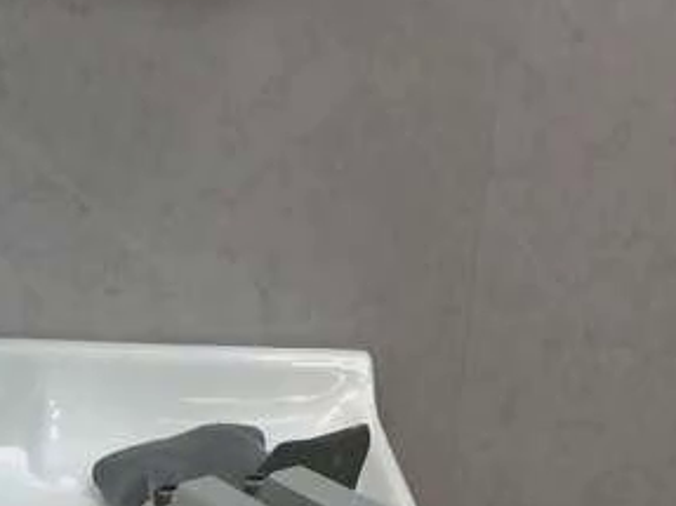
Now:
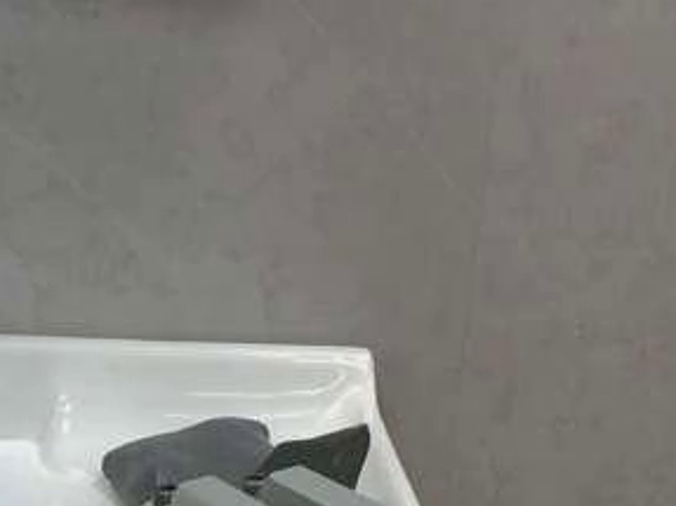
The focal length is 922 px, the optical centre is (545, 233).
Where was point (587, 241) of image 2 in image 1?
[591, 241]
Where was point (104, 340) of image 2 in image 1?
[95, 342]
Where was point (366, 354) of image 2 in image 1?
[365, 357]
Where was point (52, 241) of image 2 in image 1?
[42, 241]
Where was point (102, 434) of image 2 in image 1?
[92, 441]
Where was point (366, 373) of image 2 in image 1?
[365, 376]
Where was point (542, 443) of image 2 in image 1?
[545, 447]
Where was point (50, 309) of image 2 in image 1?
[39, 311]
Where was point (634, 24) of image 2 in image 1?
[640, 19]
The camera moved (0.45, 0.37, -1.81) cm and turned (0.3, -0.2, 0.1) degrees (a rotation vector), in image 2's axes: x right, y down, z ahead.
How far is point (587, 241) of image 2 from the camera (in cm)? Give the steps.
Same point in image 1: (591, 241)
Lens distortion: small
Corrected for the turn = (591, 241) rotated by (-0.3, 0.2, -0.1) degrees = (594, 246)
Parallax in x = 594 - 587 = 7 px, too small to triangulate
Depth ≈ 77.9 cm
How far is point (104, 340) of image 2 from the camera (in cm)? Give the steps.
Same point in image 1: (95, 342)
Lens distortion: small
Corrected for the turn = (95, 342) rotated by (-0.3, 0.2, -0.1) degrees = (99, 347)
Parallax in y = 347 - 340 = 7 px, too small to triangulate
Depth ≈ 64.9 cm
